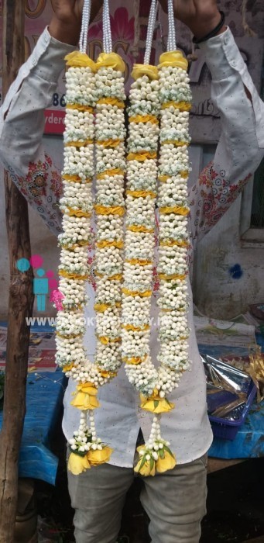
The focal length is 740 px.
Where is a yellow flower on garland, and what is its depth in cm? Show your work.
Pixel: (156, 403)
Opposite edges: (141, 399), (173, 407)
Size in the image = sqrt((173 - 141)^2 + (407 - 399)^2) = 33 px
Physical size: about 6.4 cm
Depth = focal length * physical size / size in the image = 740 * 6.4 / 33 = 143.5 cm
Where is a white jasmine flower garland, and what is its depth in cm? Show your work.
Pixel: (108, 212)
Opposite edges: (108, 377), (111, 53)
Size in the image = sqrt((111 - 108)^2 + (377 - 53)^2) = 324 px
Physical size: about 61.0 cm
Depth = focal length * physical size / size in the image = 740 * 61.0 / 324 = 139.3 cm
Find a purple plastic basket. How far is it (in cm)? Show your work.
Pixel: (231, 425)
Opposite edges: (216, 437), (256, 389)
Size in the image = sqrt((256 - 216)^2 + (437 - 389)^2) = 62 px
Physical size: about 17.5 cm
Depth = focal length * physical size / size in the image = 740 * 17.5 / 62 = 208.9 cm
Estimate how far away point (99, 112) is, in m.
1.378
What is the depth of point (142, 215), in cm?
140.1
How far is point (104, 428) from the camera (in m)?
1.560
